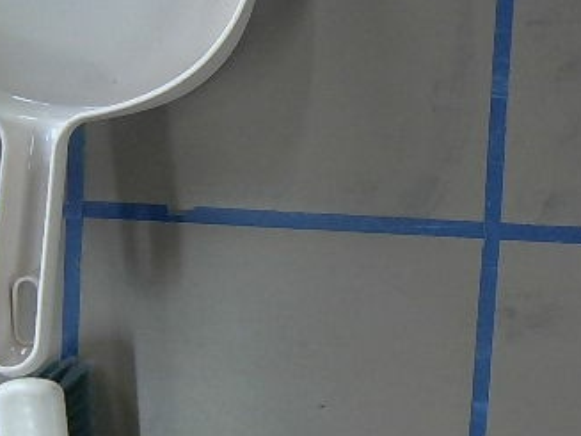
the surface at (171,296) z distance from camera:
49.5 cm
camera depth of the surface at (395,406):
47.7 cm
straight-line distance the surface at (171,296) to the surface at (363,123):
15.2 cm
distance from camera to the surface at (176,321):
49.4 cm
